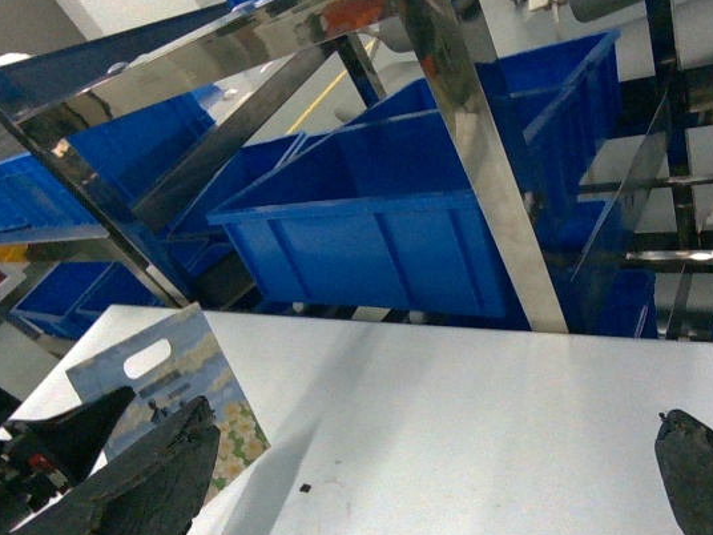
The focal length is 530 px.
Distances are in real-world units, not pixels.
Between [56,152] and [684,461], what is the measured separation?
86.2cm

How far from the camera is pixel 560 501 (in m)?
0.383

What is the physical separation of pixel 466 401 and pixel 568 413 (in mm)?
96

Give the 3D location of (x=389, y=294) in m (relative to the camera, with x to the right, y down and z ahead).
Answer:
(0.043, 0.037, 0.702)

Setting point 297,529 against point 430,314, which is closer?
point 297,529

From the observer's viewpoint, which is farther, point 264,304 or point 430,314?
point 264,304

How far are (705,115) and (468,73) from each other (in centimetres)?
85.9

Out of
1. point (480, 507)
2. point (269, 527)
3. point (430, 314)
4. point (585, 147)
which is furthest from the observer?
point (585, 147)

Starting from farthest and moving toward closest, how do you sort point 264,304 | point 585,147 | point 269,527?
point 264,304, point 585,147, point 269,527

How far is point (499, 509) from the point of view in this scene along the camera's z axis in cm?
40.1

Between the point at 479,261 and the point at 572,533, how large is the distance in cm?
30.0

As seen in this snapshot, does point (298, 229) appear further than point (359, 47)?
No

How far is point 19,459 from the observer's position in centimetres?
35.9

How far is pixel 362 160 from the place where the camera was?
1.018m

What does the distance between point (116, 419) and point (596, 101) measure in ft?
2.776

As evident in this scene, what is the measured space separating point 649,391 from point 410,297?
32.6 centimetres

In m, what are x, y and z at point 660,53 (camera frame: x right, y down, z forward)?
(0.535, -0.377, 0.916)

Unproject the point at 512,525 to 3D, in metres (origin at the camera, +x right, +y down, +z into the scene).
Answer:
(0.119, 0.197, 0.387)

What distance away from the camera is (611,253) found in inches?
25.65

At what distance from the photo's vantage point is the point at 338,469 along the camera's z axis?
19.86 inches

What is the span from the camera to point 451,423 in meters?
0.482

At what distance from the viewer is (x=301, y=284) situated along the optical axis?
80.1 cm

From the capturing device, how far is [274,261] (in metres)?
0.805
